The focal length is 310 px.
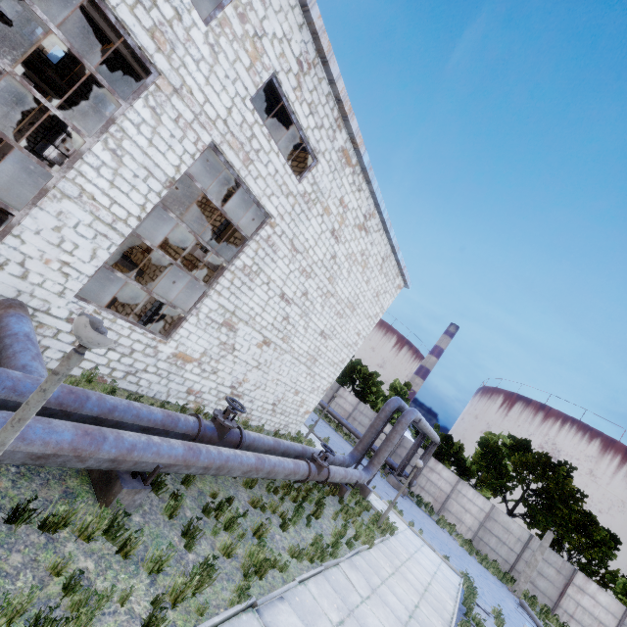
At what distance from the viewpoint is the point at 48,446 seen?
4.03 meters

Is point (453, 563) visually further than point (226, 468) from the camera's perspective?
Yes

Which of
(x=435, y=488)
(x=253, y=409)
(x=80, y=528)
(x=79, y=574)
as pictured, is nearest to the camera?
(x=79, y=574)

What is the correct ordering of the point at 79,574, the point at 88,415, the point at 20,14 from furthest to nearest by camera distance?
1. the point at 20,14
2. the point at 88,415
3. the point at 79,574

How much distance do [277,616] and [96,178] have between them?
30.7 ft

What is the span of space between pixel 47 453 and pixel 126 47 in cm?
804

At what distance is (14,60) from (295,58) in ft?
58.7

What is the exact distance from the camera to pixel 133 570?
4.64 m

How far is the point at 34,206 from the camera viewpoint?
20.9 feet

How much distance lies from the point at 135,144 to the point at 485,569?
1170 inches

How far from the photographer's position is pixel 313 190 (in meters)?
10.9

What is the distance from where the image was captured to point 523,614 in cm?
1734

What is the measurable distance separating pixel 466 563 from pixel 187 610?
833 inches

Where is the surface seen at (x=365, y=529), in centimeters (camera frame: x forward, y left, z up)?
(1176, -197, -810)

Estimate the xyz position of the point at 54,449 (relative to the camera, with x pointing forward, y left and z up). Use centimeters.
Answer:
(409, 338, -177)

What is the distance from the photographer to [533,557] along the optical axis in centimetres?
2056

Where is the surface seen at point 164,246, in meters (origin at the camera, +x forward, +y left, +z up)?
(14.12, 6.73, 3.02)

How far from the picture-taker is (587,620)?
69.8 feet

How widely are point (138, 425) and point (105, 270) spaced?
1249 centimetres

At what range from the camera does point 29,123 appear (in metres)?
17.6

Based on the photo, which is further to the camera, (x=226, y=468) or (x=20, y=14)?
(x=20, y=14)

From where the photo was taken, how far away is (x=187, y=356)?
1034cm

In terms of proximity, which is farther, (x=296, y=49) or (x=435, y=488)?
(x=435, y=488)
